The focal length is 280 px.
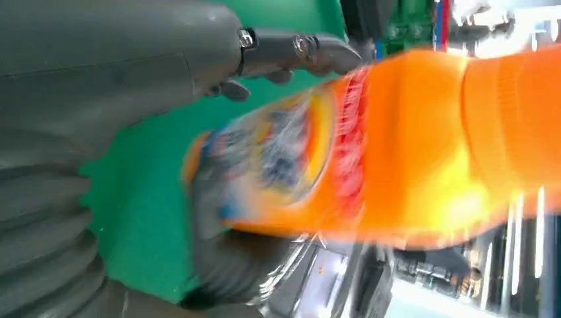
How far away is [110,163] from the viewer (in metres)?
0.280

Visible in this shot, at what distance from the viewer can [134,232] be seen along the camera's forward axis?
1.016 feet

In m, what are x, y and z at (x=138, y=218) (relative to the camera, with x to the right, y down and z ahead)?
(-0.162, 0.063, 0.312)

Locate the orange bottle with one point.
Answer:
(370,146)

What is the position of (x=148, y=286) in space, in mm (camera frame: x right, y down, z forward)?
(-158, 145, 325)

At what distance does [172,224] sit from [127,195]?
71mm

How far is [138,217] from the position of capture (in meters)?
0.312

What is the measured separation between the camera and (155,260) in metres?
0.332

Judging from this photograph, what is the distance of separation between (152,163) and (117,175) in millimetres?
41

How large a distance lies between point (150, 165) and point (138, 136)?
0.118 feet

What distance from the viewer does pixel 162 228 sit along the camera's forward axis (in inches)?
13.34

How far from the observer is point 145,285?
32.2cm

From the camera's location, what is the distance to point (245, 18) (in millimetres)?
442

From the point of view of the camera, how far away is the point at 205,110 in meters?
0.386

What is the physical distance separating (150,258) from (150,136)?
0.140 meters
